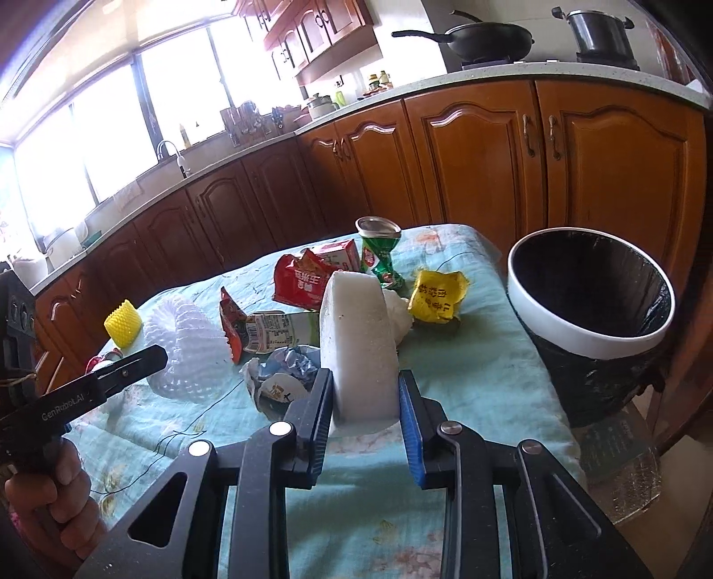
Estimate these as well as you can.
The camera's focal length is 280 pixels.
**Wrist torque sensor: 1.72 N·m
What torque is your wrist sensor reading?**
1.72 N·m.

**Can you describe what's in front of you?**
My gripper is reaching toward a white block among crumpled wrappers, crushed cans and other litter on a blue cloth, in a kitchen with wooden cabinets and a lined bin.

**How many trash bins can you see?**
Just one.

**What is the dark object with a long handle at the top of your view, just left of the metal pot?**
It's a black frying pan with a lid.

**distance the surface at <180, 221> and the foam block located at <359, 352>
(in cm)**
The foam block located at <359, 352> lies at a distance from the surface at <180, 221> of about 156.5 cm.

